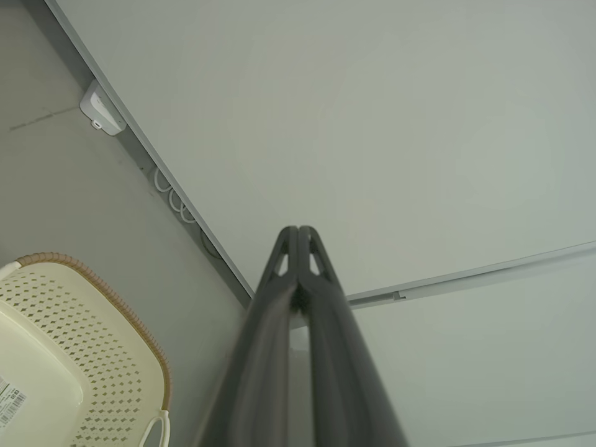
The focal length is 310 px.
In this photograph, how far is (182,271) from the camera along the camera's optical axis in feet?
2.55

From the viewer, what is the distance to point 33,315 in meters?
0.41

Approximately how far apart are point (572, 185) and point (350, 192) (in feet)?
1.59

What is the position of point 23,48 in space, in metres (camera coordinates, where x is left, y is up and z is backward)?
(0.497, 0.316, -0.525)

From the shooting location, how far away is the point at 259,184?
2.310 feet

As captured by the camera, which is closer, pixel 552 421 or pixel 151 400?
pixel 151 400

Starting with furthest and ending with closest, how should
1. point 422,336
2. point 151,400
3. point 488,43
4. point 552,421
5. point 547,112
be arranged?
1. point 552,421
2. point 422,336
3. point 547,112
4. point 488,43
5. point 151,400

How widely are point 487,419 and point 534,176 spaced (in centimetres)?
115.3

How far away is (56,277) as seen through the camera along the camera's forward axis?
14.82 inches

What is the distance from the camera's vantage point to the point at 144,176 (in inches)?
29.08

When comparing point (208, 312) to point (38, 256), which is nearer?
point (38, 256)

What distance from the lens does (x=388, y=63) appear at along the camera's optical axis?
1.750 ft

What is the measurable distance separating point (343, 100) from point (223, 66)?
0.768ft

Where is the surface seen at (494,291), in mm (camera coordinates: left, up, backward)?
(-546, -190, -831)

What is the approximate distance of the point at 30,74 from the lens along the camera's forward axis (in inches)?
20.73

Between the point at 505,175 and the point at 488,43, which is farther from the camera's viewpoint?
the point at 505,175

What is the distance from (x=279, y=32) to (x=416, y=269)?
2.131ft

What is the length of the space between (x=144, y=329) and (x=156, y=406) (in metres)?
0.11

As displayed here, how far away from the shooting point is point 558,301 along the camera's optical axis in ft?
2.71

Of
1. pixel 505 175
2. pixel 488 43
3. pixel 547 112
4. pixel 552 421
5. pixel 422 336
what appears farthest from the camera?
pixel 552 421

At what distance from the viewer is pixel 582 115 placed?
1.794ft

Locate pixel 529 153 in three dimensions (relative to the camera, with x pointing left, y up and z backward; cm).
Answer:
(-47.7, 14.6, -60.2)

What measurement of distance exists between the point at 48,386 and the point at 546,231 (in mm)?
1016
